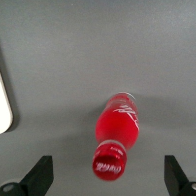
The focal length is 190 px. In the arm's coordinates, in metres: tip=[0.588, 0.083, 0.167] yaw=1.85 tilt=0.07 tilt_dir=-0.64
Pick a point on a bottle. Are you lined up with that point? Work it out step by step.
Bottle: at (117, 123)
Where the gripper would land: (106, 159)
Offset right in the picture ≈ 0.006 m
Offset up in the picture ≈ 0.015 m
Picture right, in the arm's axes = (cos(yaw), sin(yaw)) = (cos(1.85), sin(1.85)) = (-0.276, 0.961)
Picture up, in the arm's axes = (-sin(yaw), cos(yaw)) = (-0.961, -0.276)
Move = offset right * picture right + offset up * picture up = 0.006 * (-0.276, 0.961) + 0.015 * (-0.961, -0.276) = (-0.016, 0.002) m
New position = tip + move = (0.588, 0.083) + (-0.016, 0.002) = (0.572, 0.085) m
Distance to move = sqrt((-0.016)^2 + 0.002^2) = 0.016 m
Lined up (within 0.02 m)? 0.016 < 0.02, so yes
